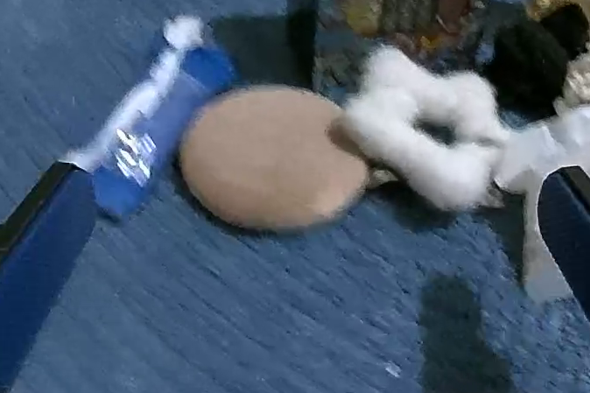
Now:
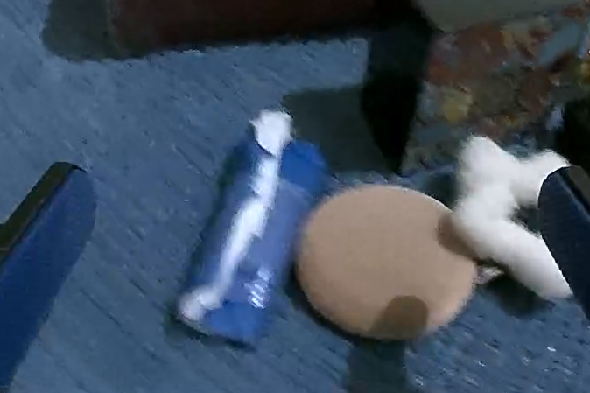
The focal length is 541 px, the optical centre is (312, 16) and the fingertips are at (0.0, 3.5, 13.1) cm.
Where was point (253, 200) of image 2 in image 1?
[148, 84]
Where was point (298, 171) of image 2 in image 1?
[203, 71]
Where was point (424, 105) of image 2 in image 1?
[324, 3]
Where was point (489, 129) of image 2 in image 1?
[404, 46]
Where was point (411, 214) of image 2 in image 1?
[305, 112]
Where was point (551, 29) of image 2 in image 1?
out of view
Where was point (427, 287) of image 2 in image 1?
[308, 180]
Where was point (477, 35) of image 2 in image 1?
out of view
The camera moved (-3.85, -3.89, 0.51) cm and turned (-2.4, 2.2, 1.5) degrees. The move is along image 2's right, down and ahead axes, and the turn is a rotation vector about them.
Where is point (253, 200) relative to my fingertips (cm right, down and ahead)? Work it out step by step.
Same point in image 1: (148, 84)
Lens distortion: small
Without the rotation = (148, 84) rotated by (2.4, -2.2, -1.5) degrees = (127, 66)
Disparity in y = 66 - 200 = -134 px
Pixels from centre = 66 - 16 = 50 px
Depth = (focal length * move down - pixels from centre * move ahead) / disparity = (541 * (-3.89) - 50 * 0.51) / (-134) = (-2104.49 - 25.5) / (-134) = -2129.99 / (-134) = 15.9 cm
Right of the camera ≈ -1.8 cm
Down from the camera ≈ 5.7 cm
Offset = (right, down, depth) - fingertips = (-1.8, 5.7, 15.9) - (0.0, 3.5, 13.1) = (-1.8, 2.2, 2.8) cm
Is that point where the fingertips would close? no
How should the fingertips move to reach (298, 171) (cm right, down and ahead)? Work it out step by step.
Same point in image 1: (203, 71)
Lens distortion: small
Without the rotation = (203, 71) rotated by (2.4, -2.2, -1.5) degrees = (183, 52)
Disparity in y = 52 - 171 = -119 px
Pixels from centre = 52 - 16 = 36 px
Depth = (focal length * move down - pixels from centre * move ahead) / disparity = (541 * (-3.89) - 36 * 0.51) / (-119) = (-2104.49 - 18.36) / (-119) = -2122.85 / (-119) = 17.8 cm
Right of the camera ≈ -0.5 cm
Down from the camera ≈ 5.3 cm
Offset = (right, down, depth) - fingertips = (-0.5, 5.3, 17.8) - (0.0, 3.5, 13.1) = (-0.5, 1.8, 4.7) cm
Is that point where the fingertips would close? no
